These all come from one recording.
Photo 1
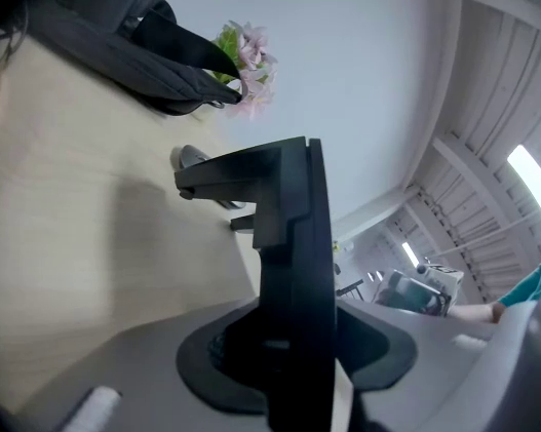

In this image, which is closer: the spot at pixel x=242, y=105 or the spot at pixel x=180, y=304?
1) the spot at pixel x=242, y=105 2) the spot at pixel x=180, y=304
2)
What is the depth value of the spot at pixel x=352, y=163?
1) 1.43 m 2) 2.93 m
1)
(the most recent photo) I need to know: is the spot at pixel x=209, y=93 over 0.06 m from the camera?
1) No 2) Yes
2)
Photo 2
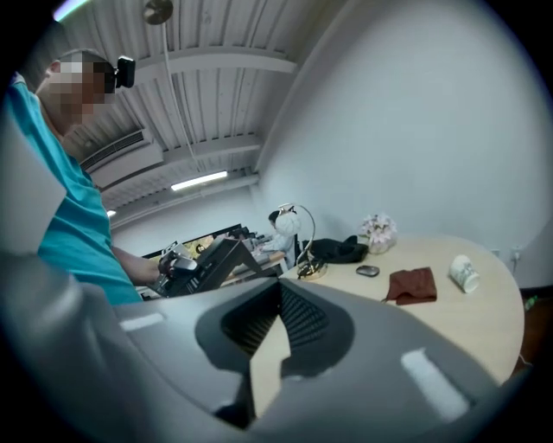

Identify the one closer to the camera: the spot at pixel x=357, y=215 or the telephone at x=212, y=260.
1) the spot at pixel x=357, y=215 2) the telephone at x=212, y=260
2)
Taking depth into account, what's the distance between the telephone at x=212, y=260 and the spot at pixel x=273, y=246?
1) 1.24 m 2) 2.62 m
1)
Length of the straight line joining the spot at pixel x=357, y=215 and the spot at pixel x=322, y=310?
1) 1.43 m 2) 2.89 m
1)
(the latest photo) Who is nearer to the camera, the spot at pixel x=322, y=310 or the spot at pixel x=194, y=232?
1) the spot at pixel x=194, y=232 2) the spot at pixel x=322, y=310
2)
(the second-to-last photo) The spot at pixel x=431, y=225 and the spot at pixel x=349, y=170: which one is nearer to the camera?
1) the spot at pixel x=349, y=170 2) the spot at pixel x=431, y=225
1)
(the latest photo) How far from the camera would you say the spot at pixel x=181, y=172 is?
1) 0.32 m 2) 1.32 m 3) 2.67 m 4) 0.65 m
3)
